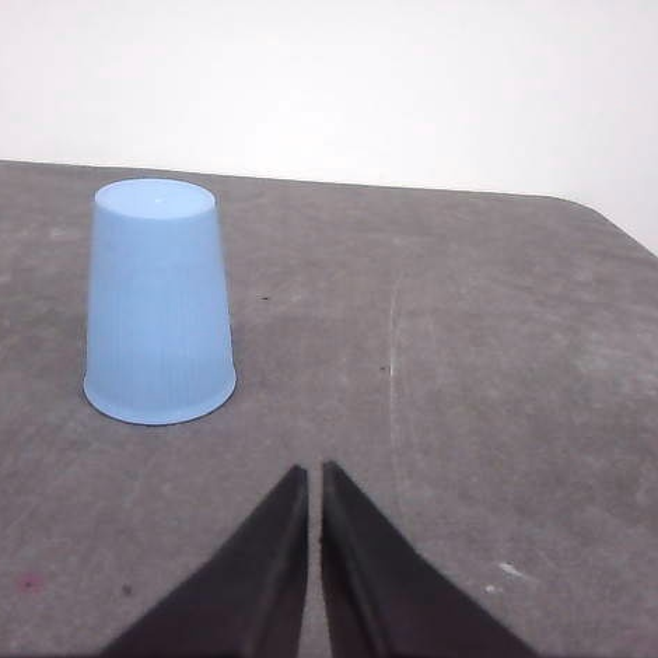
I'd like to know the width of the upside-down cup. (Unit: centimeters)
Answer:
Around 7 centimeters.
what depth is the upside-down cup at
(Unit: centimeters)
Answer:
Around 30 centimeters.
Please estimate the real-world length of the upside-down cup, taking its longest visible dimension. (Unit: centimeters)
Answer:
Around 12 centimeters.
